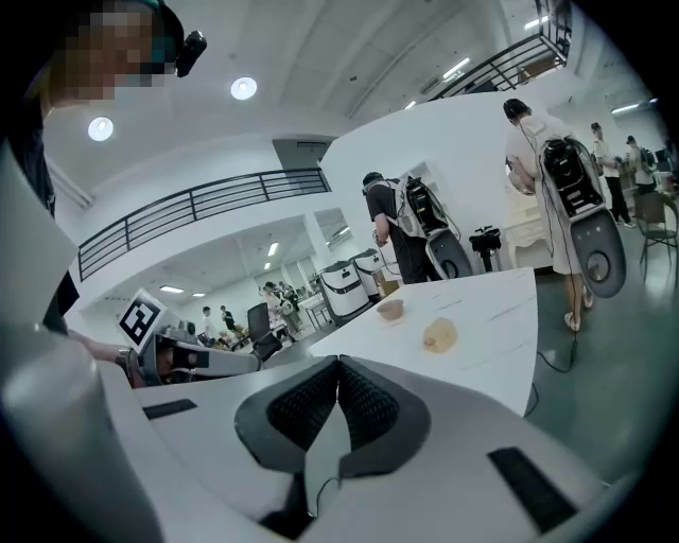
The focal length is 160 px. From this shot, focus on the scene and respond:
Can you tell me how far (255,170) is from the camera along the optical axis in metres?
3.017

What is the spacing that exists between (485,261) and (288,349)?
10.859 feet

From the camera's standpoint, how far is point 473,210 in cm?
164.7

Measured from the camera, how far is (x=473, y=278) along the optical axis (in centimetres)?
58.9

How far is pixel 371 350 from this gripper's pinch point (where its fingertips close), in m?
0.424

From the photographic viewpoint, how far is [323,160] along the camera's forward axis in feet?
11.421

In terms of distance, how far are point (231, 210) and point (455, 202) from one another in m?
3.646

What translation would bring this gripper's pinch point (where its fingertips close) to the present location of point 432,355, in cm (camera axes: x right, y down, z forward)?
(23.1, 14.0, 22.5)

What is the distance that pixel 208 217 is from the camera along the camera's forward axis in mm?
2264

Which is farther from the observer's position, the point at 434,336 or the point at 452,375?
the point at 434,336

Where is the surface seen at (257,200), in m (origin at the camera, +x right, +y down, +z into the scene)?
(-1.734, -1.581, 2.981)

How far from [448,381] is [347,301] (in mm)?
2341

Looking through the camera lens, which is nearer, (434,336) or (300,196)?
(434,336)

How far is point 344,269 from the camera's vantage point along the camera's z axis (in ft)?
8.462

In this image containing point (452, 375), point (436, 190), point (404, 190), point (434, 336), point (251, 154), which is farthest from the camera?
point (251, 154)

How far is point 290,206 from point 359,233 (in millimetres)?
1592

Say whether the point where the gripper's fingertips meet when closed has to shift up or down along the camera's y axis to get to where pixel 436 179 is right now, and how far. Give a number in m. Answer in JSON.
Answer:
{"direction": "up", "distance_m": 1.349}

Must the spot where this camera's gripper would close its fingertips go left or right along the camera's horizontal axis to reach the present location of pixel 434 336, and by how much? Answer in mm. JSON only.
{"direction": "right", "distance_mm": 233}

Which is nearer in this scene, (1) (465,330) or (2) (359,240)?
(1) (465,330)

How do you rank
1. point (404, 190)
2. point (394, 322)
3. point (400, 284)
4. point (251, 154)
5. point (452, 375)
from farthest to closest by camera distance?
point (251, 154) → point (400, 284) → point (404, 190) → point (394, 322) → point (452, 375)

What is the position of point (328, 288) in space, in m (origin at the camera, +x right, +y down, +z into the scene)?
(-0.186, 0.220, 2.644)

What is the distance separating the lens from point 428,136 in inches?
65.11

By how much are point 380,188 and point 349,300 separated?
1.815m

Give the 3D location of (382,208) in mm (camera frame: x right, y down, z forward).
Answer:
(328, -516, 1148)

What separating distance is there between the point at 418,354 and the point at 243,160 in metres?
4.499

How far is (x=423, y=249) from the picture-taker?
3.538 feet

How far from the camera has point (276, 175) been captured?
3227mm
